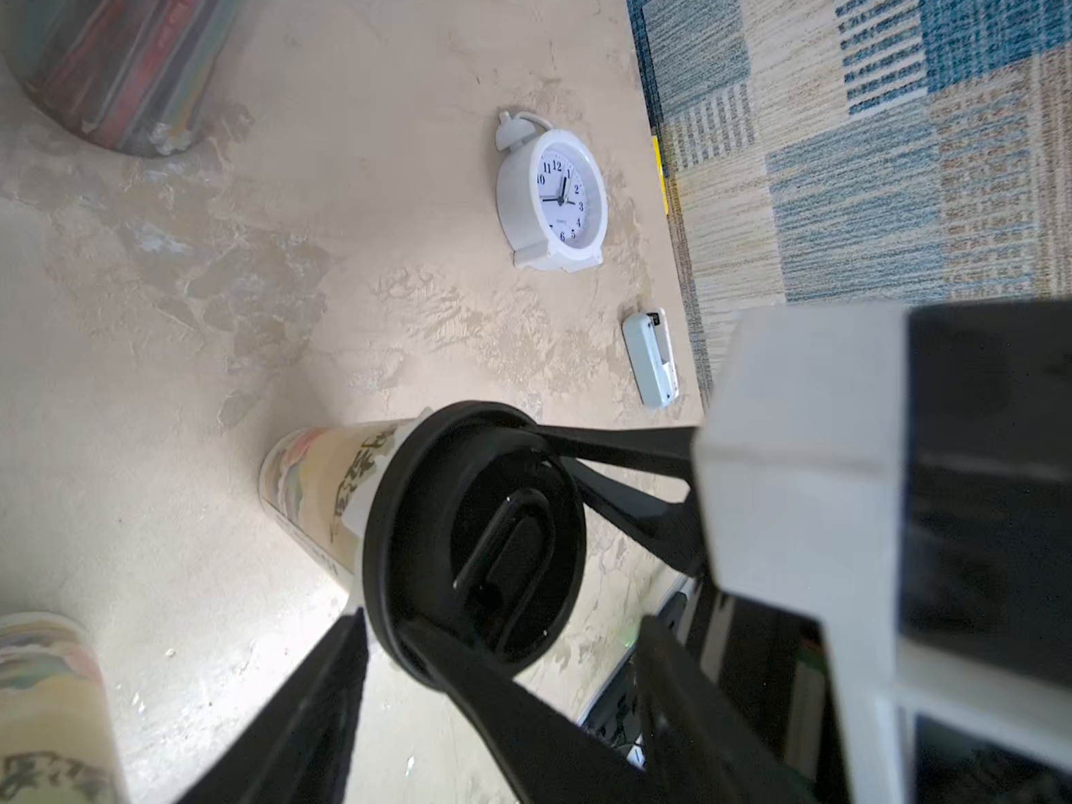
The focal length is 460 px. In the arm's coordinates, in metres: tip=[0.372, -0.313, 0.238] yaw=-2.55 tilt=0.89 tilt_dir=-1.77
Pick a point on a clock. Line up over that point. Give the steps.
Clock: at (549, 179)
Spot straight below the gripper: (384, 581)
Offset right in the picture ~ 0.210 m
Offset up in the picture ~ 0.242 m
Picture right, in the arm's axes = (cos(yaw), sin(yaw)) = (cos(-2.55), sin(-2.55)) = (-0.830, -0.558)
Picture up, in the arm's axes = (-sin(yaw), cos(yaw)) = (0.558, -0.830)
Move = offset right * picture right + offset up * picture up = 0.210 * (-0.830, -0.558) + 0.242 * (0.558, -0.830) = (-0.039, -0.318) m
Goal = tip + move = (0.372, -0.313) + (-0.039, -0.318) = (0.333, -0.631) m
Distance to move = sqrt((-0.039)**2 + (-0.318)**2) = 0.320 m
Lined up to begin with (within 0.02 m)? 0.320 >= 0.02, so no
